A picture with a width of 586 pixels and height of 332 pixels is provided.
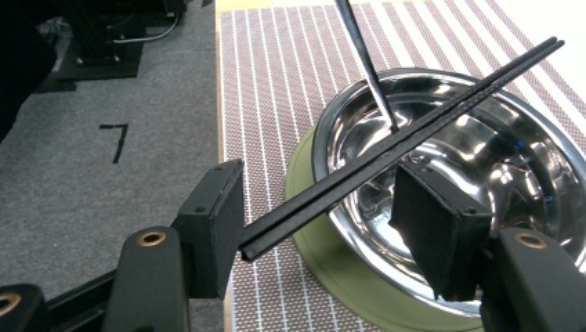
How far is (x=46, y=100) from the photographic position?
1.11 meters

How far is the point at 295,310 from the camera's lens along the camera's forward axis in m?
0.16

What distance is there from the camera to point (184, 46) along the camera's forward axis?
4.199 feet

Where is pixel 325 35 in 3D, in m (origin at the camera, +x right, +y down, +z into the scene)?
(0.030, -0.121, 0.278)

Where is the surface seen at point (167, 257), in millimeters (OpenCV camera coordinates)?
(-25, 18, 60)

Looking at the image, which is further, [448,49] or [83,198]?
[83,198]

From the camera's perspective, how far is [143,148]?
1.01m

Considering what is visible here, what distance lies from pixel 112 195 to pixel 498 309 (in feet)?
3.42

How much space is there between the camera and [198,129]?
3.445 ft

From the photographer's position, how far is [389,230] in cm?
17.6

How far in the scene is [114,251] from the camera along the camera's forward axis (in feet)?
2.71

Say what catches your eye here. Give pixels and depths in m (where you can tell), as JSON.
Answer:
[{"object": "thin metal rod", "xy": [366, 62], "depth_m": 0.171}, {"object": "striped placemat", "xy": [277, 68], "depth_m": 0.252}, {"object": "green mat", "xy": [311, 242], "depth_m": 0.168}, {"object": "steel bowl", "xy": [483, 151], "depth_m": 0.185}, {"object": "black chopsticks", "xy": [400, 141]}]

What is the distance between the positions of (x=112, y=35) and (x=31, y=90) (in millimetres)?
441

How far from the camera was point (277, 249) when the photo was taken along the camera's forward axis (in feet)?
0.57

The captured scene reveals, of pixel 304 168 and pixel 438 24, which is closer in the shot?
pixel 304 168

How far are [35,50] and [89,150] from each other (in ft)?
1.14

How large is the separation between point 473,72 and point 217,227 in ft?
0.89

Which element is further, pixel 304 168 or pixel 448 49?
pixel 448 49
